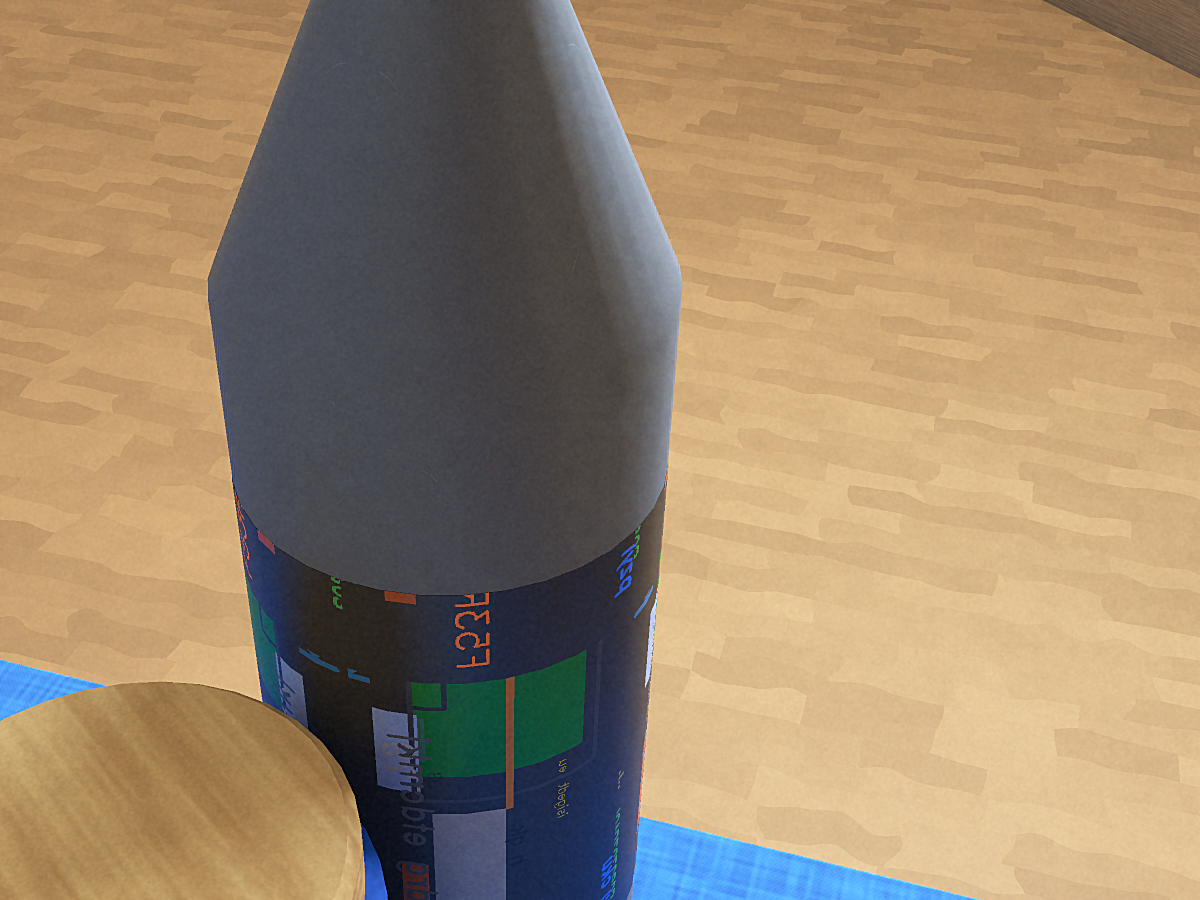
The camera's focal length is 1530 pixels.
Q: What's the distance to the spot at (210,872) from the camera position?
A: 0.23 m
Q: Can you tell how far the spot at (735,110) is from the camera?
A: 2.59 m
Q: Who's closer to the camera, the spot at (793,751) or the spot at (548,510)?
A: the spot at (548,510)
Q: Of the spot at (243,320) and the spot at (633,85), which sits deeper in the scene?
A: the spot at (633,85)
Q: In three-dimensional space, how far apart are the spot at (210,872) and the spot at (6,299)?
A: 1.96 m
